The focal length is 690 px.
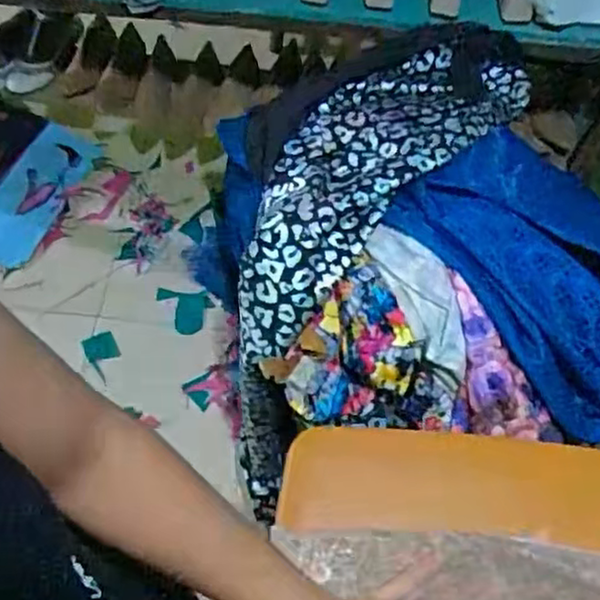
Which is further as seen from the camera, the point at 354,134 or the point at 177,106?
the point at 177,106

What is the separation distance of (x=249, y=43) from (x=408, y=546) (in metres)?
1.311

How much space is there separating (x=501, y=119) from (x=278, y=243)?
0.410 meters

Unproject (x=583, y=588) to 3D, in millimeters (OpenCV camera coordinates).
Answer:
(222, 226, 547)

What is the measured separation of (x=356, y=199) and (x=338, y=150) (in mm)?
132

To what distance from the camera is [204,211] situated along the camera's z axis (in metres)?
1.672

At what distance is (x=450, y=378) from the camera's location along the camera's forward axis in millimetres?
866

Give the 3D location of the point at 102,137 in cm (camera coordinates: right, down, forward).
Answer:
(-52.0, -43.0, 178.7)

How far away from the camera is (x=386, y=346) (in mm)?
879

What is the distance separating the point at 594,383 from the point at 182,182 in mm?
1144

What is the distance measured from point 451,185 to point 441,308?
0.598 ft

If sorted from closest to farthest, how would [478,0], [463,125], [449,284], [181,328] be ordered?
[449,284]
[463,125]
[478,0]
[181,328]

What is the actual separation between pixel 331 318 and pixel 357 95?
0.385 meters

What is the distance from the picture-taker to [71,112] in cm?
176.2

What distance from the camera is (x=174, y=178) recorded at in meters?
1.717

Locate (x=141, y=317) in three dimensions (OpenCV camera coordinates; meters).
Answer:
(-0.366, 0.039, 1.577)

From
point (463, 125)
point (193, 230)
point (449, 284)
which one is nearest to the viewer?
point (449, 284)

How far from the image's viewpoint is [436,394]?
2.900 ft

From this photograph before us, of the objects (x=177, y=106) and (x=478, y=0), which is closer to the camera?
(x=478, y=0)

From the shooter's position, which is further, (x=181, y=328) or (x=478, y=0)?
(x=181, y=328)

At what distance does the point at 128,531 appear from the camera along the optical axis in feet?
1.372

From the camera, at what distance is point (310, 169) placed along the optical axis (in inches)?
38.56

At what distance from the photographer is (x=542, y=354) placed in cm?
85.9
